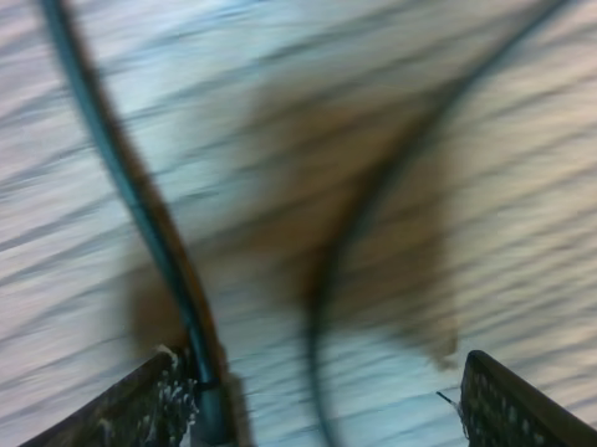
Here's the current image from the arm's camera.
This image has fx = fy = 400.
### depth from camera for the surface at (454, 356)
Report lengths in centimetres. Use a full sentence.
In this image, the depth of the surface at (454, 356) is roughly 10.3 cm.

### What's the 3D distance the surface at (80, 42) to the surface at (300, 293) in centimetres? Use a full sentence.
As the crow flies, the surface at (80, 42) to the surface at (300, 293) is 7.0 cm.

### distance from camera to the surface at (300, 293) in centimetres? Use a full sentence.
In this image, the depth of the surface at (300, 293) is roughly 9.8 cm.

### What is the distance between the camera and the surface at (236, 265) in centimetres? Use a full sentence.
In camera coordinates, the surface at (236, 265) has a depth of 9.6 cm.

### How far off is the surface at (454, 356) from the surface at (236, 265) in centimetres? Use a full sentence.
distance from the surface at (236, 265) to the surface at (454, 356) is roughly 6.1 cm

### How far does the surface at (226, 114) lie from the point of view of this shot in centimetres? Use a full sentence.
Looking through the camera, the surface at (226, 114) is about 8.8 cm away.

### Between the surface at (330, 49) and the surface at (226, 114), what's the distance in centimetres? Use a full sentence.
Taking depth into account, the surface at (330, 49) and the surface at (226, 114) are 2.6 cm apart.

### What is the depth value of the surface at (330, 49) in centimetres? Use a full sentence.
From where the picture was taken, the surface at (330, 49) is about 8.5 cm away.

